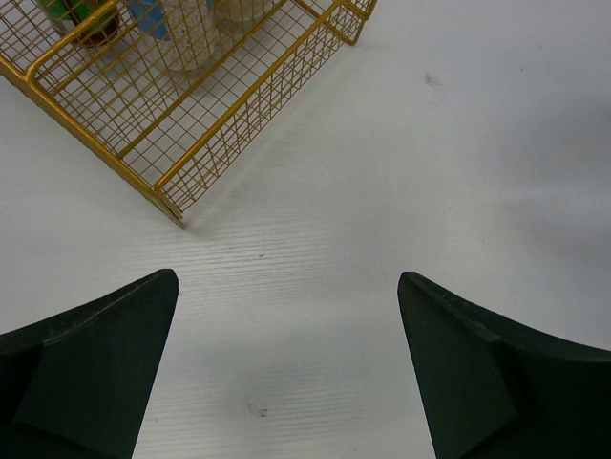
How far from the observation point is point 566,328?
1.143 feet

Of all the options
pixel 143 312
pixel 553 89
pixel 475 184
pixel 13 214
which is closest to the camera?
pixel 143 312

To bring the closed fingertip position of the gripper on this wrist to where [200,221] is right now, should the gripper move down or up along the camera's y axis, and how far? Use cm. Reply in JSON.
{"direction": "up", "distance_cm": 2.9}

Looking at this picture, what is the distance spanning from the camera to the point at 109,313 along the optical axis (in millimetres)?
99

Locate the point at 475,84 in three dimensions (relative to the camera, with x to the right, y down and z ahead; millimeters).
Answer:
(183, -158, 387)

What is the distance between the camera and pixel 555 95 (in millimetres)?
396

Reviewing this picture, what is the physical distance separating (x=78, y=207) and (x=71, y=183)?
0.024m

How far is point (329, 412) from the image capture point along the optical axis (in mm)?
310

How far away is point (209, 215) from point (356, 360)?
17.9cm

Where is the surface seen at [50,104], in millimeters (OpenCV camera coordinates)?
(-124, -65, 182)

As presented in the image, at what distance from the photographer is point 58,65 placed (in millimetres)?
330

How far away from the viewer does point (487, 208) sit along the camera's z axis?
36.2 centimetres

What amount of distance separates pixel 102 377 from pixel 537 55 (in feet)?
1.626

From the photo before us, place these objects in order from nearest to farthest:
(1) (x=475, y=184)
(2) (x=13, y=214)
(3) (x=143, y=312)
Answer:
(3) (x=143, y=312) < (2) (x=13, y=214) < (1) (x=475, y=184)

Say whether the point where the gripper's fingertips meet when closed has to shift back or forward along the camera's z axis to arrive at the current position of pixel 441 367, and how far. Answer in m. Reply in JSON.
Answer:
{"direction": "back", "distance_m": 0.045}

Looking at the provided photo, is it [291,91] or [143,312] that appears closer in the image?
[143,312]

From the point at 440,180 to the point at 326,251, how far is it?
0.135 m

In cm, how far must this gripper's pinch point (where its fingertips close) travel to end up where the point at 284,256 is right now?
18.1

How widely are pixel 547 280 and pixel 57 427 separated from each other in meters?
0.400

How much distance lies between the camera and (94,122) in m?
0.327

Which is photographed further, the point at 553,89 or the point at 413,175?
the point at 553,89

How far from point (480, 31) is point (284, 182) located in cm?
27.8

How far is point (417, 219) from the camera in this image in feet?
1.152

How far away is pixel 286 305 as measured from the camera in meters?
0.322

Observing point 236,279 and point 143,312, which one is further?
point 236,279

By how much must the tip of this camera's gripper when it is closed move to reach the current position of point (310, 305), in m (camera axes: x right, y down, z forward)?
(0.014, 0.044, 0.175)

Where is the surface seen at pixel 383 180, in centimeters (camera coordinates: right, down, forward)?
(7.8, -5.3, 35.4)
